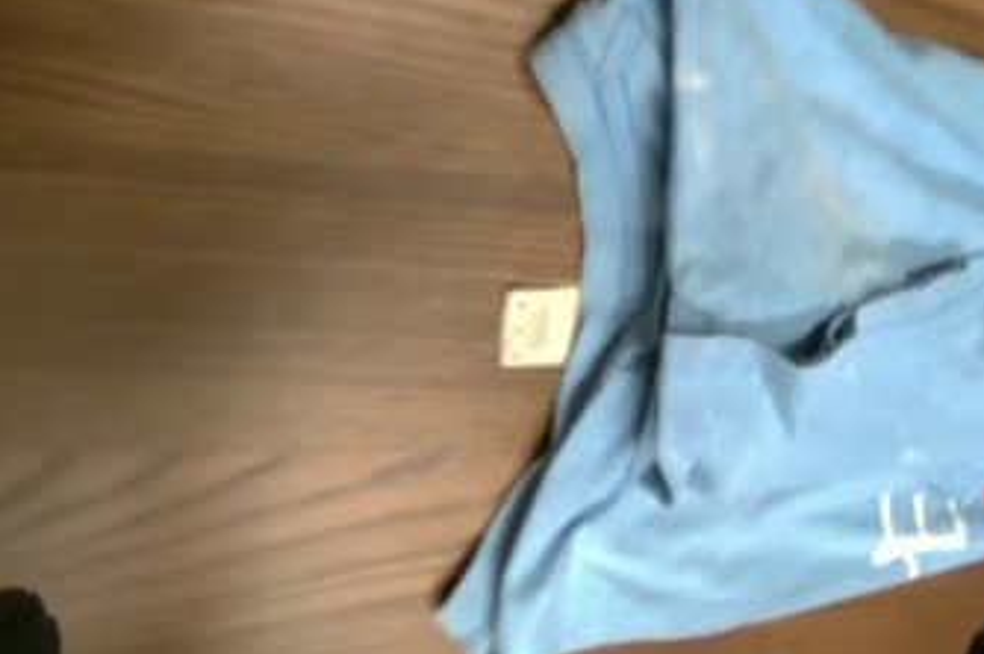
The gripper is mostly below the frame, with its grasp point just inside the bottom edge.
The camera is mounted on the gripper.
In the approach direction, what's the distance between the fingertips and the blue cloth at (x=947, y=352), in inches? Around 7.9 inches.
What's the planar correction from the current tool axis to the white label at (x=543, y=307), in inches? Right by 0.3 inches, down by 2.4 inches.
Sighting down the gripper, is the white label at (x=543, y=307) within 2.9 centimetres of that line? Nope.
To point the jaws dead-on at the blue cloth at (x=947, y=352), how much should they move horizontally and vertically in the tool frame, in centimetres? Right by 14.0 centimetres, down by 7.8 centimetres.
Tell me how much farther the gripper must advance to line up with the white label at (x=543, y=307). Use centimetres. Around 19.7 centimetres.
